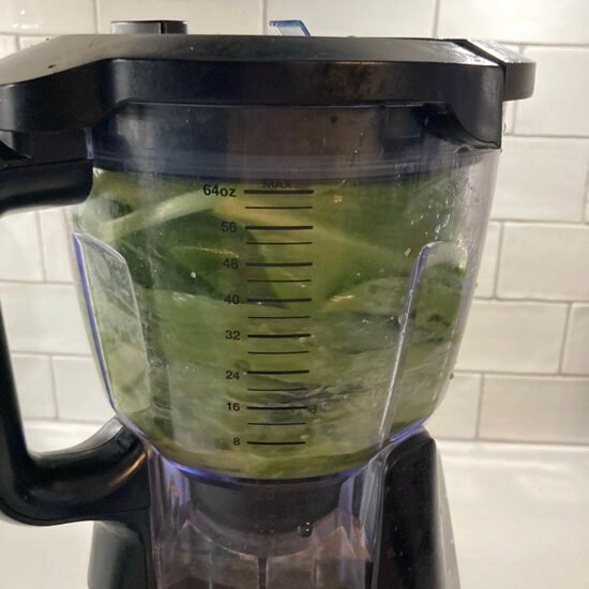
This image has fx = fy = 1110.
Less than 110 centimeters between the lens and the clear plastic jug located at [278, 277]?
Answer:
Yes.
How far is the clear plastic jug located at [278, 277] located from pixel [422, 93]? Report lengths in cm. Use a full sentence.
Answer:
Pixel [422, 93] lies at a distance from the clear plastic jug located at [278, 277] of about 9.5 centimeters.
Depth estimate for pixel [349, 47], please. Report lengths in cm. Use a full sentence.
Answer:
Measured from the camera, pixel [349, 47] is 42.6 centimeters away.
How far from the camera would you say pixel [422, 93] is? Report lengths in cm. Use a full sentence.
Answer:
Measured from the camera, pixel [422, 93] is 42.8 centimeters away.
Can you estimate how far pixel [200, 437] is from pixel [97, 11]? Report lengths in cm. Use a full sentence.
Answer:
As the crow flies, pixel [97, 11] to pixel [200, 437] is 30.7 centimeters.
